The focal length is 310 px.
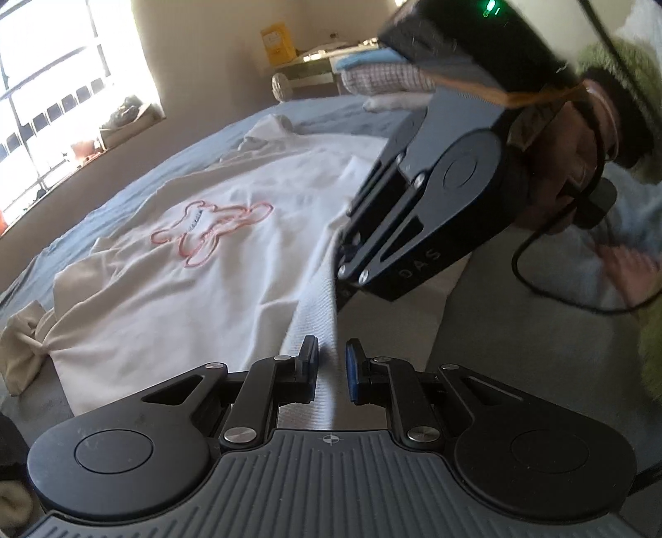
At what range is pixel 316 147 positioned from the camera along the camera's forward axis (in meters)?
0.52

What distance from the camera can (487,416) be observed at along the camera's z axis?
62mm

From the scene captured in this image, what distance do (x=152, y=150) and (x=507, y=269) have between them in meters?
1.78

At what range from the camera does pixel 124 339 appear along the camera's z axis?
25.1 centimetres

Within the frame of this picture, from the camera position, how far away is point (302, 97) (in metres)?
1.61

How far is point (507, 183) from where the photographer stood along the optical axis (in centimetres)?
9.0

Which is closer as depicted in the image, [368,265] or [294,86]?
[368,265]

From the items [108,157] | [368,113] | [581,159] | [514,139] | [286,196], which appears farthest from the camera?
[108,157]

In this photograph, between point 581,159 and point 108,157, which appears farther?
point 108,157

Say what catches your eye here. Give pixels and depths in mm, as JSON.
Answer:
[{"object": "pink outlined bear", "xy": [211, 230], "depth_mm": 358}]

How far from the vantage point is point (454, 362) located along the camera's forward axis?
7.29 inches

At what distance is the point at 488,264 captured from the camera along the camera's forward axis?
242 mm

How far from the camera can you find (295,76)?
1.59 m

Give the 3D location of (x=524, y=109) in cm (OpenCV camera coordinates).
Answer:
(7.4, -6.2, 9.0)

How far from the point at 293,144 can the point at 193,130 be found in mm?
1368

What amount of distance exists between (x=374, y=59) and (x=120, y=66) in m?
2.01

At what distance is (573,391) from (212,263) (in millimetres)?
334

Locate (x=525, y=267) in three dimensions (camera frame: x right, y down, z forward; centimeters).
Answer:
(16.6, -0.4, 23.0)
